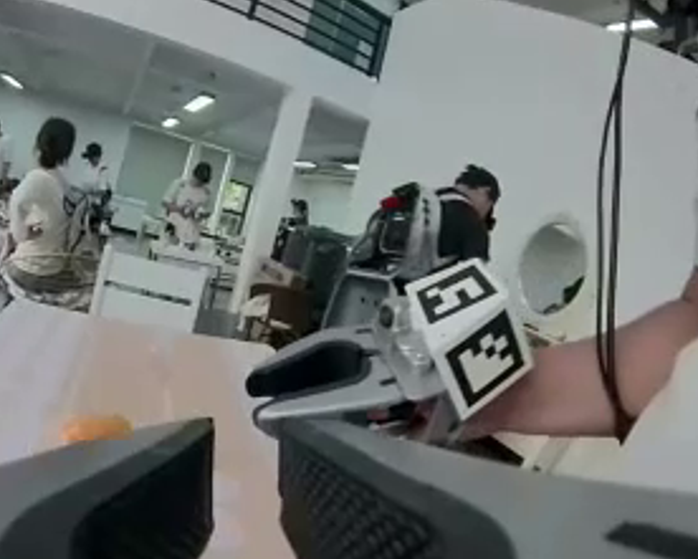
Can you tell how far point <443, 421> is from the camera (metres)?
0.25
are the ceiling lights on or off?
the ceiling lights look to be on.
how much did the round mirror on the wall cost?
i can't tell the mirror's price from a photo.
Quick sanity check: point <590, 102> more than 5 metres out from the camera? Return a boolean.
False
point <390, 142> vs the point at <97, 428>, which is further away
point <390, 142>
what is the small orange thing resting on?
it's resting on the pale tabletop at the lower left.
